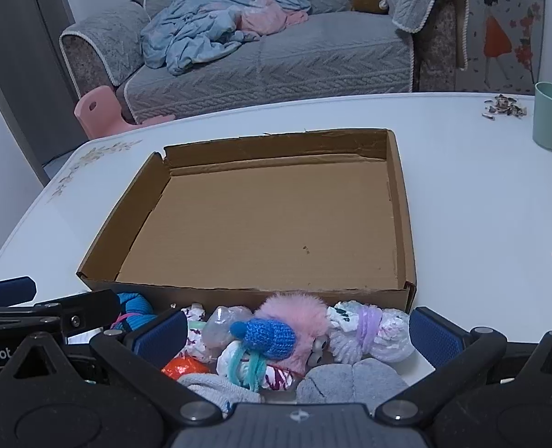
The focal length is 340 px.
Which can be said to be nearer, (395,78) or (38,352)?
(38,352)

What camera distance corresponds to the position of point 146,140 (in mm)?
607

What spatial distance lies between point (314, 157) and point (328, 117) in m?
0.133

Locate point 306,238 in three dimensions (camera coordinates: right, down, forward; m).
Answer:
(0.030, 0.015, 0.341)

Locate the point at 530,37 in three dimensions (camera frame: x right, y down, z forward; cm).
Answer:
(105.4, -80.9, 98.2)

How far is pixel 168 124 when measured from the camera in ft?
2.074

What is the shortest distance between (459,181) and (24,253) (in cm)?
65.1

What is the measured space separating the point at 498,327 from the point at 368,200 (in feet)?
0.623

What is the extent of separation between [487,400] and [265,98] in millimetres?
1234

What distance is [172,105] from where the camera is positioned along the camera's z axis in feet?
4.038

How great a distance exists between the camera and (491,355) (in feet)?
0.226

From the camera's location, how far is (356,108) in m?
0.519

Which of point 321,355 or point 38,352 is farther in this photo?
point 321,355

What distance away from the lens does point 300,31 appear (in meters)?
1.178

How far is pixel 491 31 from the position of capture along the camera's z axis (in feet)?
3.347

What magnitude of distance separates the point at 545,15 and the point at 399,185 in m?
1.428

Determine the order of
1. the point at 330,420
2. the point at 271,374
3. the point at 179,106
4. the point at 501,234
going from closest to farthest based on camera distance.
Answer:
the point at 330,420, the point at 271,374, the point at 501,234, the point at 179,106

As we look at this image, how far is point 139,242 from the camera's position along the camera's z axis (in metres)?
0.401

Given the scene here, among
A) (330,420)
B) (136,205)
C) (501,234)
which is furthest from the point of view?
(136,205)

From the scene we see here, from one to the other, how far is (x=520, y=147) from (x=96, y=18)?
5.156ft

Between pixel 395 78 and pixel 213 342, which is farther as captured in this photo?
pixel 395 78

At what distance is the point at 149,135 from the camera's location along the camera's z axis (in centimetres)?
62.1

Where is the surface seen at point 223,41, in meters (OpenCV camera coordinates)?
(-0.209, -0.702, 1.171)
